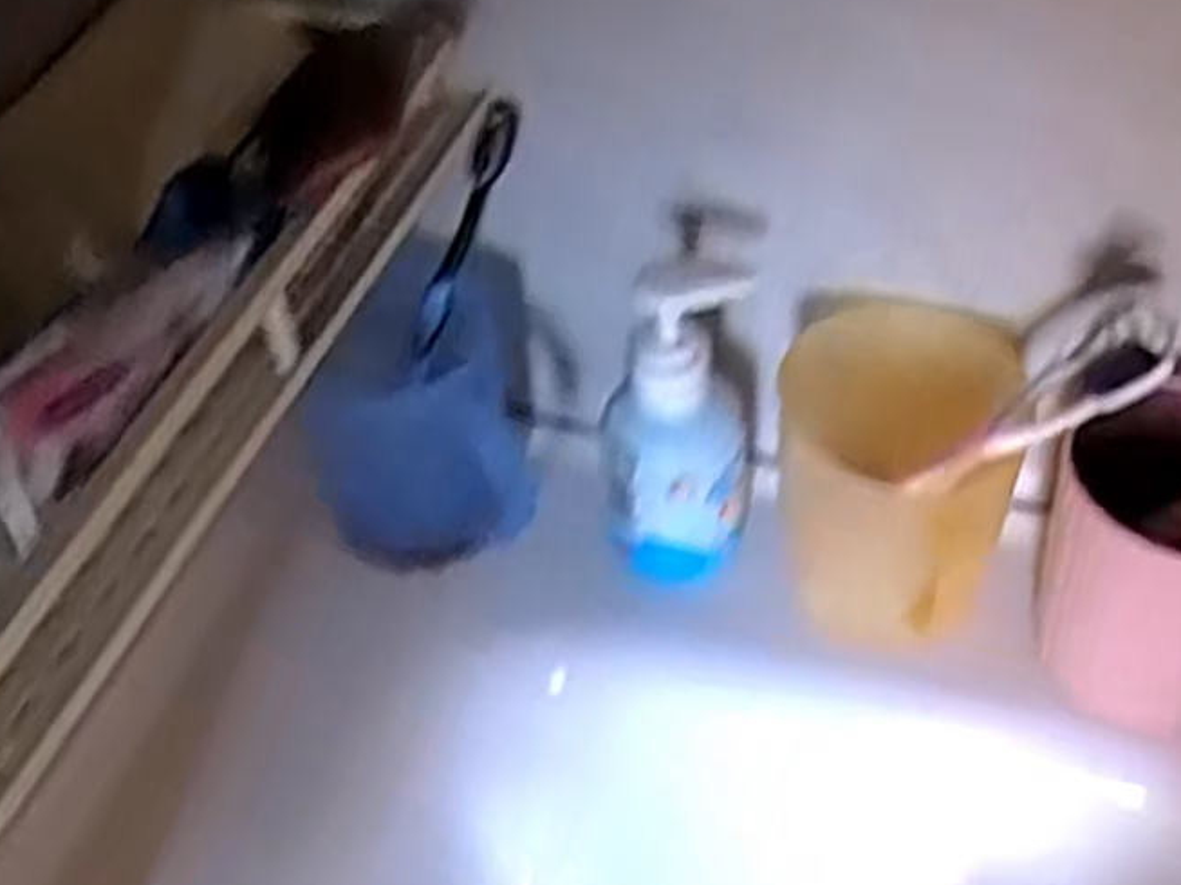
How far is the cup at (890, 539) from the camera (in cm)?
51.4
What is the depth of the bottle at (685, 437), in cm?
52.7
